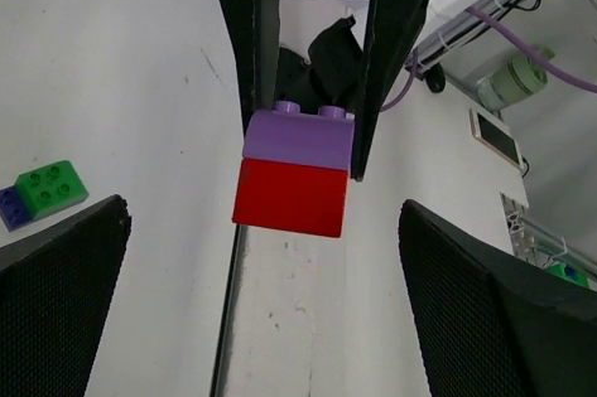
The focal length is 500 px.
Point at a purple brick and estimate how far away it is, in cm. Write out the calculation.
Pixel: (285, 138)
Opposite edges: (247, 129), (352, 140)
Size in pixels = √((352 − 247)² + (140 − 129)²) = 106 px
Physical size ≈ 3.2 cm
Distance from the camera = focal length × physical size / size in pixels = 500 × 3.2 / 106 = 15.1 cm
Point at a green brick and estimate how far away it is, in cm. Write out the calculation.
Pixel: (52, 188)
Opposite edges: (23, 199), (78, 177)
Size in pixels = √((78 − 23)² + (199 − 177)²) = 59 px
Physical size ≈ 4.3 cm
Distance from the camera = focal length × physical size / size in pixels = 500 × 4.3 / 59 = 36.4 cm
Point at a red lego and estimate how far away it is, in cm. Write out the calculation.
Pixel: (297, 198)
Opposite edges: (237, 190), (344, 204)
Size in pixels = √((344 − 237)² + (204 − 190)²) = 108 px
Physical size ≈ 3.1 cm
Distance from the camera = focal length × physical size / size in pixels = 500 × 3.1 / 108 = 14.4 cm
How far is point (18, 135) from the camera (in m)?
0.407
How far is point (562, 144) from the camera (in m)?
1.150
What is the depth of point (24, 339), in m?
0.091
